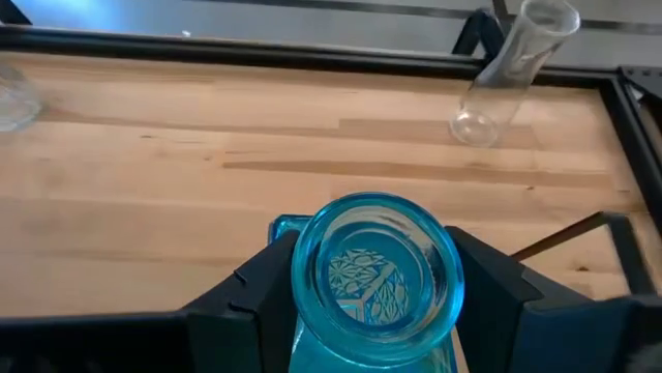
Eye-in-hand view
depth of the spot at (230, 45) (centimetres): 40.2
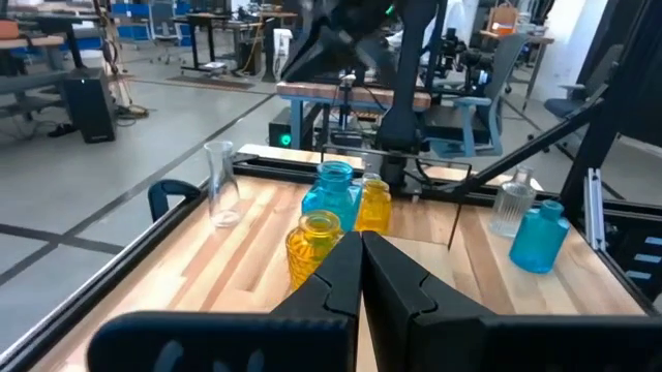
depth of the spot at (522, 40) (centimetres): 192.9
